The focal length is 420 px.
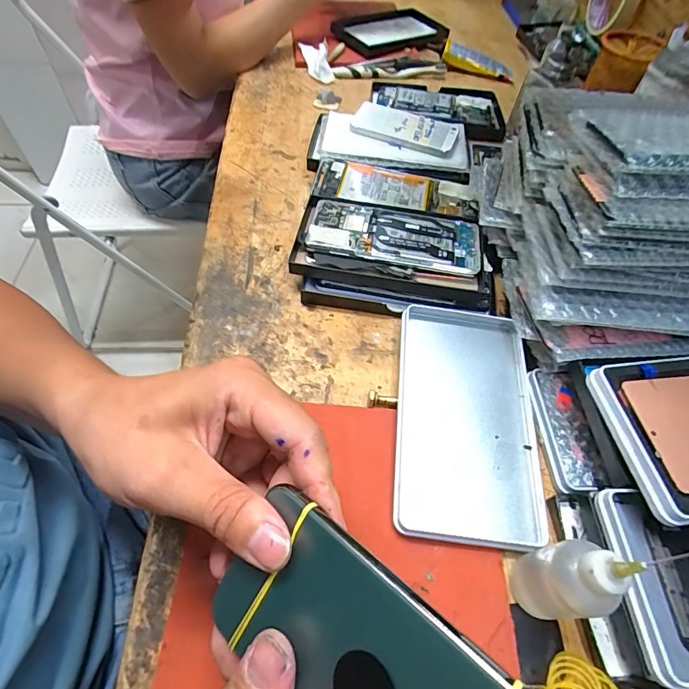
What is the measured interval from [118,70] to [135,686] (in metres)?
0.750

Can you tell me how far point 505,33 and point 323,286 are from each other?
0.620 meters

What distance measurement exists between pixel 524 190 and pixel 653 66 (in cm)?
25.2

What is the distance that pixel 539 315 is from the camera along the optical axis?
12.38 inches

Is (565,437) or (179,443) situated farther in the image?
(565,437)

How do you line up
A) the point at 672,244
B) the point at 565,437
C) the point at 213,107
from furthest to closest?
the point at 213,107, the point at 565,437, the point at 672,244

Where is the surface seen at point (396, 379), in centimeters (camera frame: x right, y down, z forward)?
(4.4, 2.9, 35.4)

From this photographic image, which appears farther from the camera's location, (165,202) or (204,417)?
(165,202)

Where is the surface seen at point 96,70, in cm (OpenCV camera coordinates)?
(-37.3, -41.3, 63.6)

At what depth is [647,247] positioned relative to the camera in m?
0.272

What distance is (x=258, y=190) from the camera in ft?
1.542

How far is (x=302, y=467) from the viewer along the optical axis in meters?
0.180

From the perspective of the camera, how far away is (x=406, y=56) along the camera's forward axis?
0.654m

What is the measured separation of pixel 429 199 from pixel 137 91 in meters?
0.509

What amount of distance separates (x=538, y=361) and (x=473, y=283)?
0.088m

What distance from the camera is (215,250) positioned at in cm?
41.3

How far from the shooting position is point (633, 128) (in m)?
0.268

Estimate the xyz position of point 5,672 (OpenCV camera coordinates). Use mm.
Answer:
(-199, 192, 248)

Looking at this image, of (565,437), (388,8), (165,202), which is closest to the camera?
(565,437)

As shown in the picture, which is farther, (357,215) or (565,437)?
(357,215)

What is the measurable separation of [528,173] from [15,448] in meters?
0.445

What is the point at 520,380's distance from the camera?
0.351m

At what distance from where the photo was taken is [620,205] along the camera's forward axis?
0.260 meters
